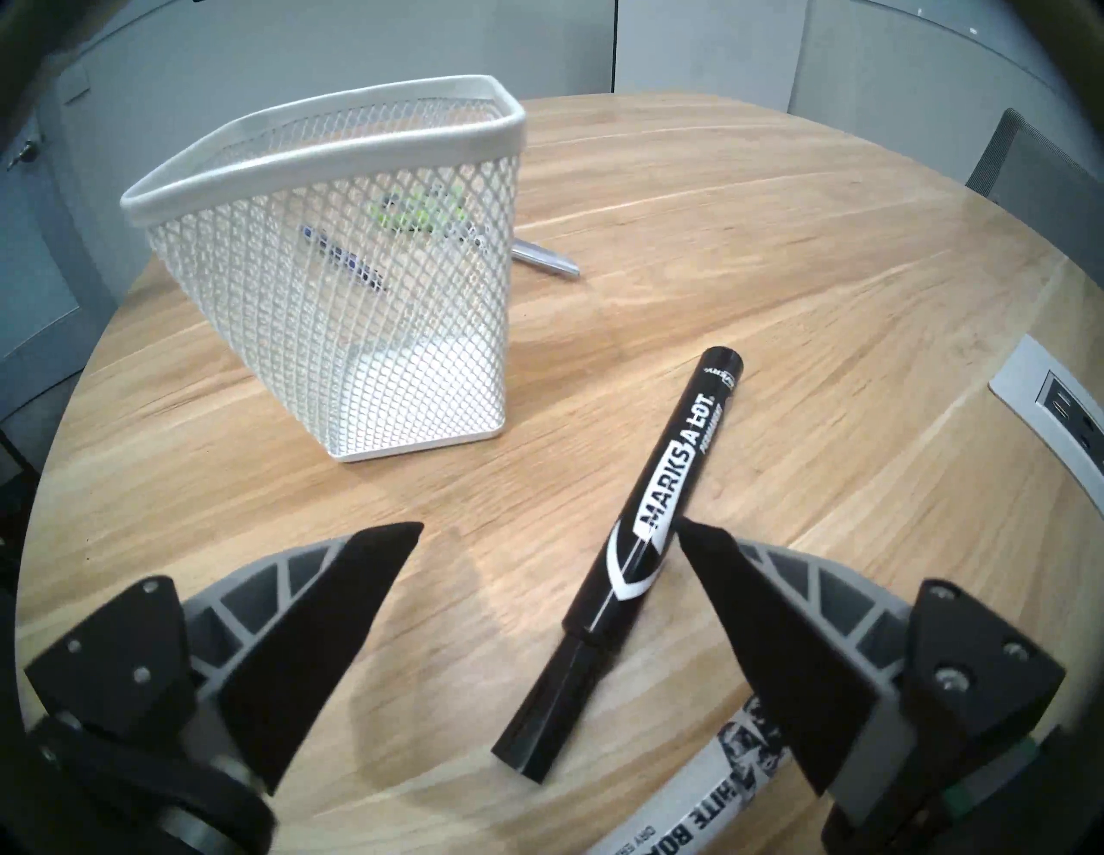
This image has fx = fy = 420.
[request] What distance is the pen holder from the camera at? No need to be exact.
[reply] Roughly 9 cm from the viewpoint.
[request] What's the black marker's width? No need to be exact.
[reply] Something like 2 cm.
[request] Determine the distance from the black marker @ x=607, y=603 to the pen holder @ x=335, y=229. No need to be exact.
[reply] Roughly 11 cm.
[request] Camera-to-black marker range? No need to be exact.
[reply] The black marker sits about 11 cm away.
